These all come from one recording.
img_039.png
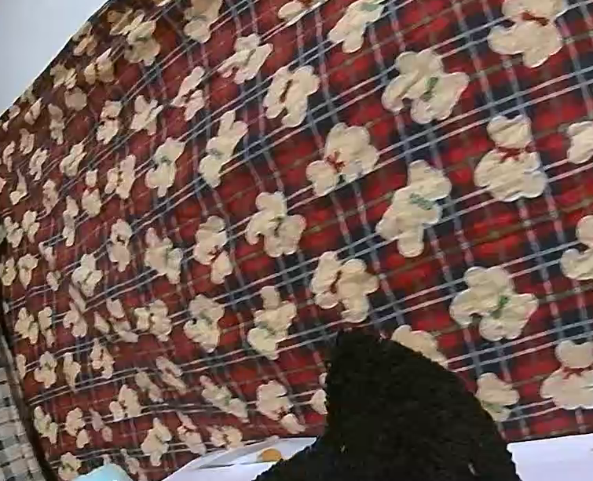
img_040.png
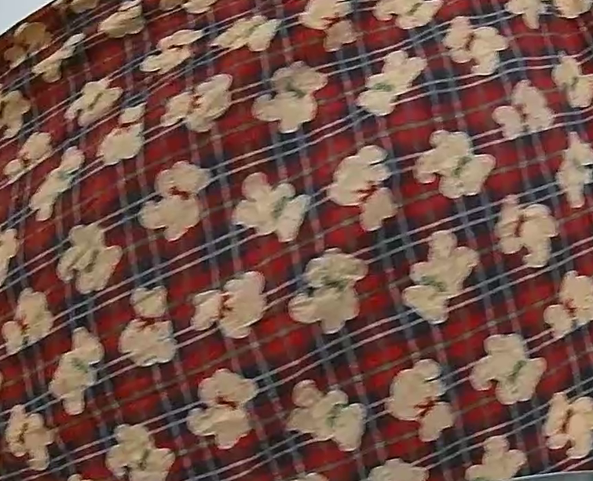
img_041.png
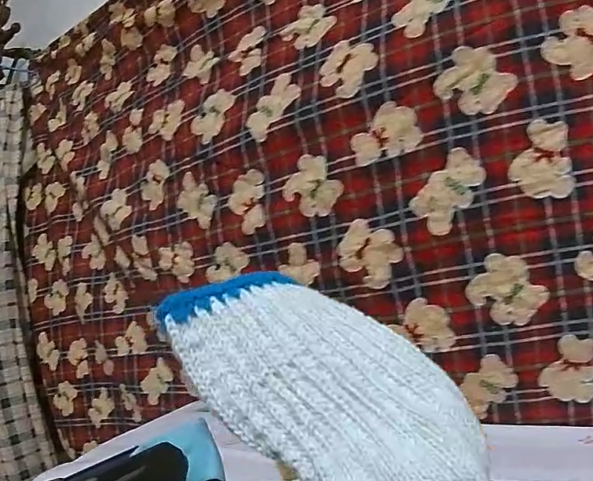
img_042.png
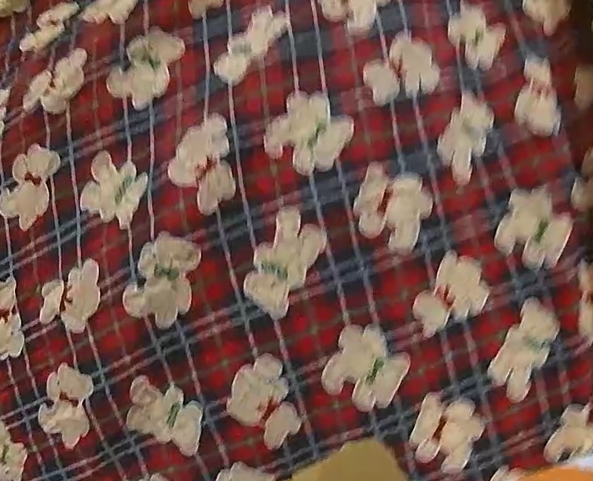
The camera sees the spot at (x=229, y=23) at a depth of 44.7cm.
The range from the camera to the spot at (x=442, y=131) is 42.9cm.
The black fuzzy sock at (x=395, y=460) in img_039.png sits 11.2cm from the camera.
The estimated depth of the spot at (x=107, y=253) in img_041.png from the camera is 89.9cm.
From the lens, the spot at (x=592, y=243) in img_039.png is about 34.5cm away.
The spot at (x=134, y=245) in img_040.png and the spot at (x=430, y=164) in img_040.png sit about 30.4cm from each other.
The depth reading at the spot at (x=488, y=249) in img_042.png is 42.3cm.
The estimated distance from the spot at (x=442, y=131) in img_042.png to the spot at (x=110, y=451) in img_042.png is 42.3cm.
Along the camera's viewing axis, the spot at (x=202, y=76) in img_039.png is 59.8cm out.
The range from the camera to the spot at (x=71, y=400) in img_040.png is 45.8cm.
